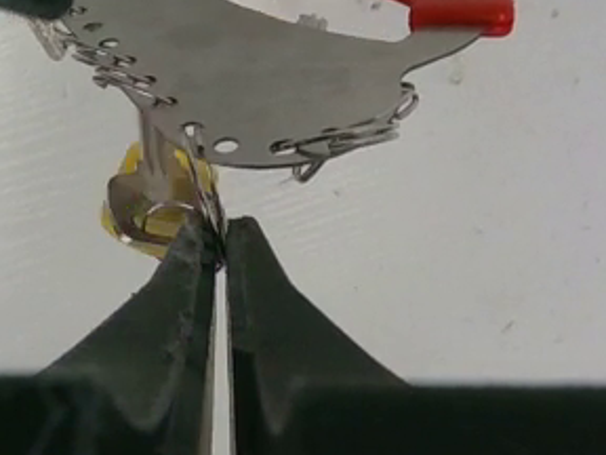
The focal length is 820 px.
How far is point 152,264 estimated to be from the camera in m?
0.32

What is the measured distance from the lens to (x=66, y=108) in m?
0.27

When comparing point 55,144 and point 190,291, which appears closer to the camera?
point 190,291

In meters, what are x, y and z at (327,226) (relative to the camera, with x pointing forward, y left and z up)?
(0.320, -0.009, 0.001)

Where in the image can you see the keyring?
(320,32)

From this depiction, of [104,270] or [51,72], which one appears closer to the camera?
[51,72]

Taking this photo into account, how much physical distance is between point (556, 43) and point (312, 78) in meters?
0.17

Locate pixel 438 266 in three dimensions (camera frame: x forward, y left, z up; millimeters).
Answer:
(341, -54, -15)

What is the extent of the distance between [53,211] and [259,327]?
22.3 cm

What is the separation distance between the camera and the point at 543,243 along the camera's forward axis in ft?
1.12

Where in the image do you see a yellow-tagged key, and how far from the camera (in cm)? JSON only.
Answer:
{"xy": [139, 211], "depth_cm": 14.7}

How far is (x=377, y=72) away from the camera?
14.8 centimetres

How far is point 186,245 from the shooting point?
121mm

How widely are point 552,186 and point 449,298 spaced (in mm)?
63

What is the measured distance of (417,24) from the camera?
0.16m

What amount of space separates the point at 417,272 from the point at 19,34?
0.18 metres

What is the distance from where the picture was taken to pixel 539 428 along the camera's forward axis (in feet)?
0.12

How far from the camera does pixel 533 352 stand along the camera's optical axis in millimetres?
379

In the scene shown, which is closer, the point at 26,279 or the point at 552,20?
the point at 552,20
